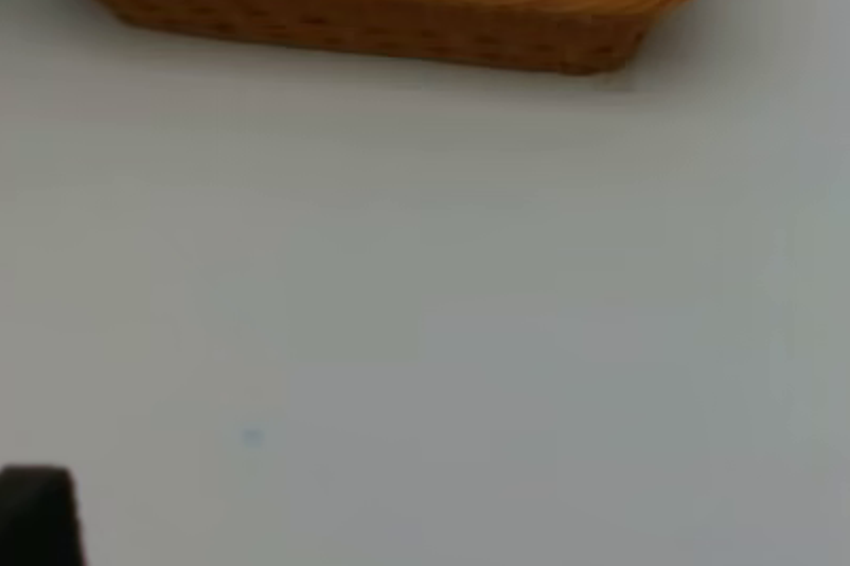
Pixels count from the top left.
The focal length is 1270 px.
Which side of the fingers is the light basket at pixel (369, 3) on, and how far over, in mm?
Left by 74 millimeters.
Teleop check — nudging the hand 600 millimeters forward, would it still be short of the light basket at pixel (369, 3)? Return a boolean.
False
